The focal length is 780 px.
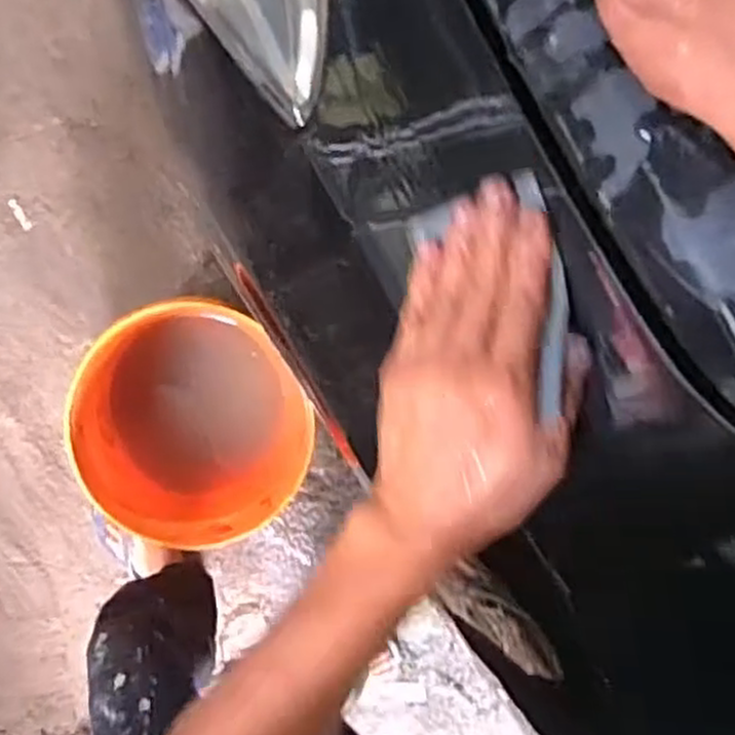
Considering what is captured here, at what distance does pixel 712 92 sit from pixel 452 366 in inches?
6.14

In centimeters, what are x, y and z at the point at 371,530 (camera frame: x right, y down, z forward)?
(-0.2, 8.4, 40.2)

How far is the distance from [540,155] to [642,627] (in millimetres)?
442

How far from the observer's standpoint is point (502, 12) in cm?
37.3

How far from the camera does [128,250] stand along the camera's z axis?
1238mm

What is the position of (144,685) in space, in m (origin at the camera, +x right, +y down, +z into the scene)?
(-0.222, 0.315, 0.728)

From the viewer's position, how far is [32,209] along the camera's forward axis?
1.173 meters

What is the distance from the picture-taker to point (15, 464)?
120.9 centimetres

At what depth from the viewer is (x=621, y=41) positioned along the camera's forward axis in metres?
0.303

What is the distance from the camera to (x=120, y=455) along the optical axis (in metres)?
1.086

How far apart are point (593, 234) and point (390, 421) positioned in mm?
129

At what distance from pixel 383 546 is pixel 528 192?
0.182 meters

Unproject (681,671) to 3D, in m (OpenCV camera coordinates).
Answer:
(0.231, 0.237, 0.653)

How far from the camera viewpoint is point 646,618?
2.203ft

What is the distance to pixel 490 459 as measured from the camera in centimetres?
39.0

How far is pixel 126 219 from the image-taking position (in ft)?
3.996

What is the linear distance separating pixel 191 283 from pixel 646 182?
0.941 metres
